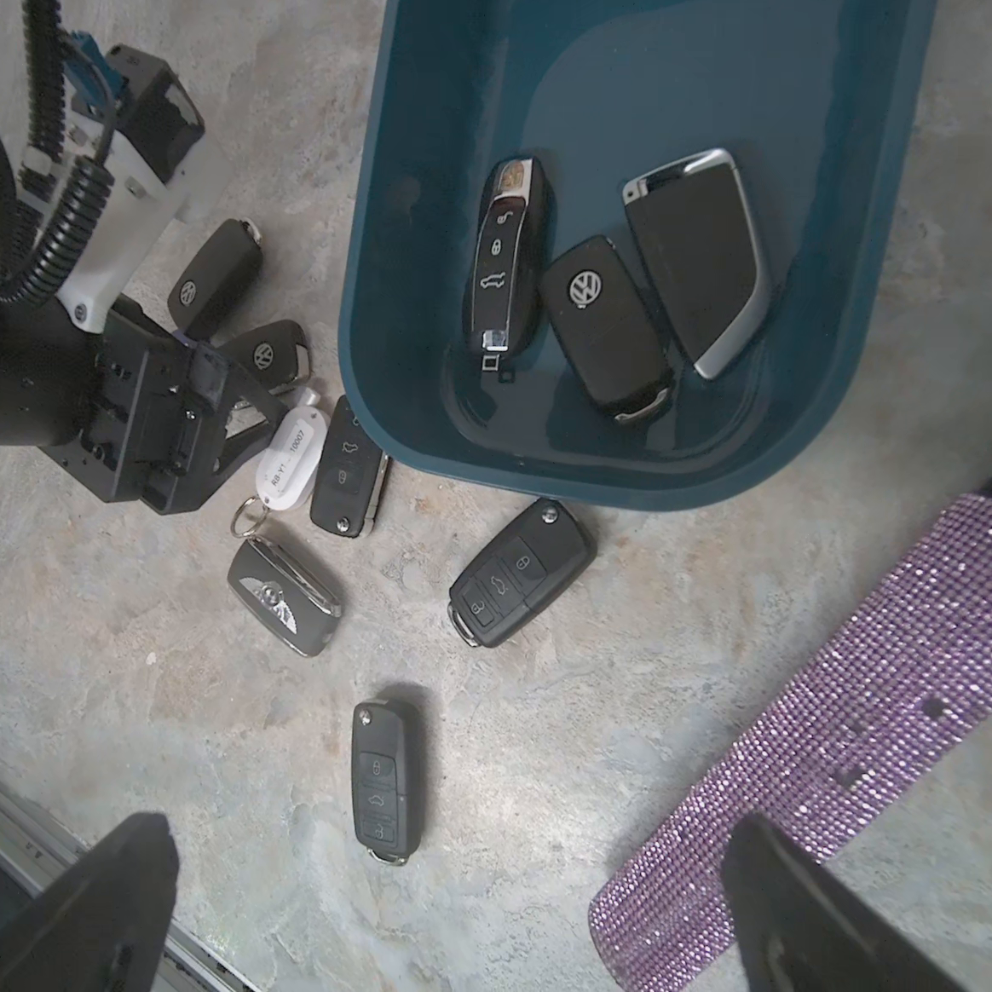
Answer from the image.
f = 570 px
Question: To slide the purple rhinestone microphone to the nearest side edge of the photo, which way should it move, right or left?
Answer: right

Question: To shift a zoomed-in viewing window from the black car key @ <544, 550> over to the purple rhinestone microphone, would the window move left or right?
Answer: right

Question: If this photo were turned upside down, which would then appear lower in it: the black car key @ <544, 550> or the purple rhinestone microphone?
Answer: the black car key

